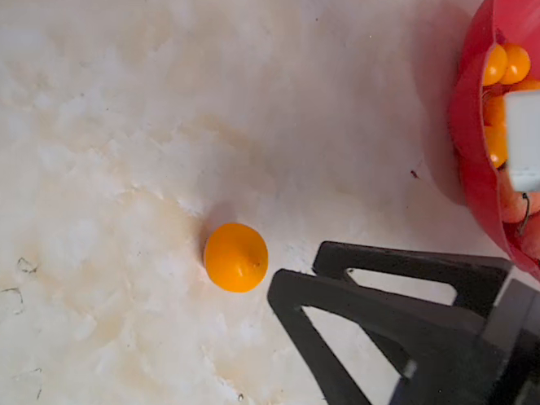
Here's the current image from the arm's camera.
As the crow flies, the surface at (129, 126) to the surface at (466, 103) is 0.26 metres.
Relative to the camera, the surface at (466, 103) sits at a depth of 0.41 metres.
In the comparison between the surface at (468, 285) and the surface at (307, 24), the closer to the camera is the surface at (468, 285).
When the surface at (194, 90) and the surface at (83, 368) are compared by camera distance, the farther is the surface at (194, 90).
Weighing the surface at (368, 2) against the surface at (129, 126) for camera distance, the nearer is the surface at (129, 126).
A straight line from the surface at (468, 285) to the surface at (307, 24) would be 0.18 metres long.
